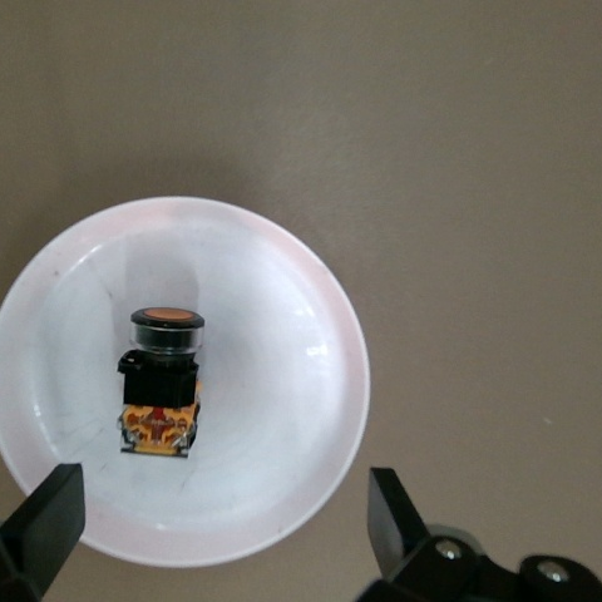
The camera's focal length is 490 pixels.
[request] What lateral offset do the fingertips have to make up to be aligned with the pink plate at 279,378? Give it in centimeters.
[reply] Right 2.0cm
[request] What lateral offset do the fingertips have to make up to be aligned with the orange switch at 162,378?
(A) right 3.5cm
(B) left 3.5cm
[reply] B
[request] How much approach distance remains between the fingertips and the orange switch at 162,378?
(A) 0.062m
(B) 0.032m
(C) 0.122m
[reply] A
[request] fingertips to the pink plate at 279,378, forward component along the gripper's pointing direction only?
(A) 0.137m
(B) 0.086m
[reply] B
